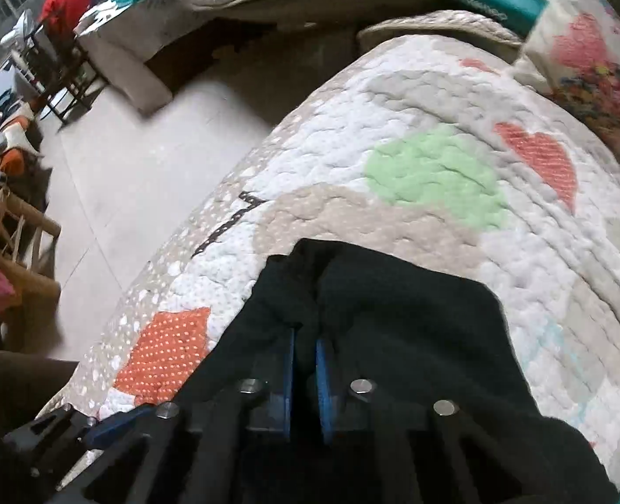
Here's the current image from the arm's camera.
farther from lens, pixel [415, 379] or pixel [110, 297] - pixel [110, 297]
pixel [133, 239] or the pants @ [392, 334] farther away - pixel [133, 239]
depth to pixel [194, 422] - 0.060 m
depth order pixel [507, 131] vs pixel [215, 360] - farther - pixel [507, 131]
pixel [295, 118] distance from viewpoint - 0.214 m
the pants @ [392, 334] distance from pixel [415, 379] - 0.024 m
